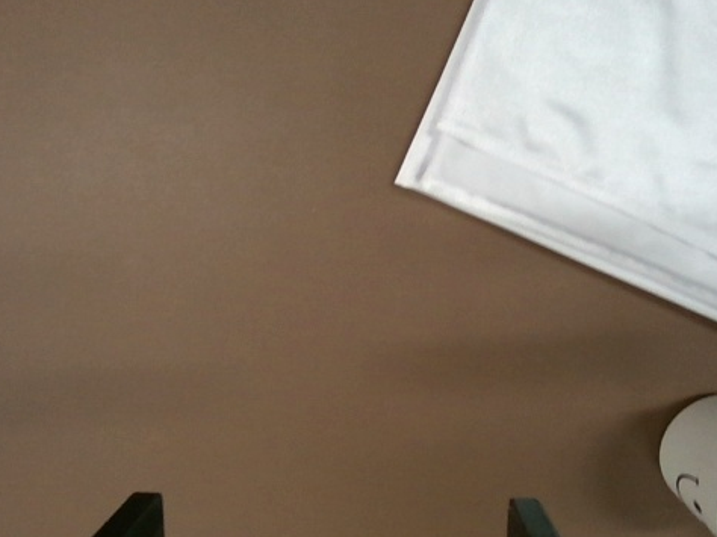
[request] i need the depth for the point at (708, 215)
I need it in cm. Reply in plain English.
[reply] In camera coordinates, the point at (708, 215) has a depth of 38.6 centimetres.
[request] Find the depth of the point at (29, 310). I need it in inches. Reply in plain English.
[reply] The depth of the point at (29, 310) is 16.2 inches.
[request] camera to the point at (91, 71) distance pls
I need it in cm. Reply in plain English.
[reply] The point at (91, 71) sits 38.9 centimetres from the camera.
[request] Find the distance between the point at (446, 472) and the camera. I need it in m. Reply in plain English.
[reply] The point at (446, 472) is at a depth of 0.420 metres.
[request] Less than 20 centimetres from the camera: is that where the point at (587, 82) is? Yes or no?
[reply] No
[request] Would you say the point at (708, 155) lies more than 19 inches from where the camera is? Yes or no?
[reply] No
